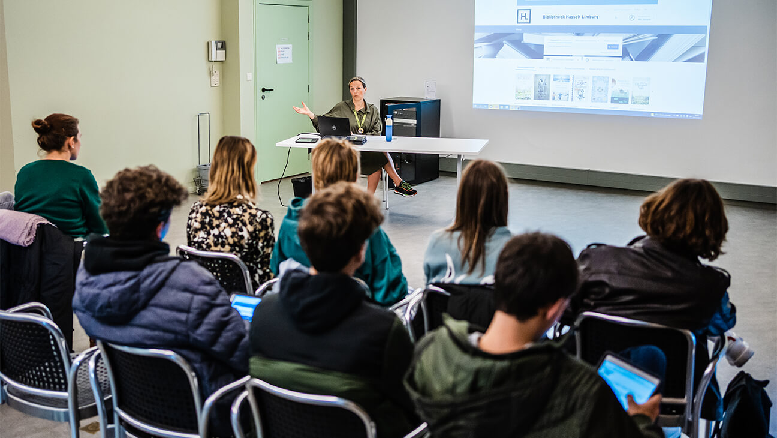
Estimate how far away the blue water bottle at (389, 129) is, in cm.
660.5
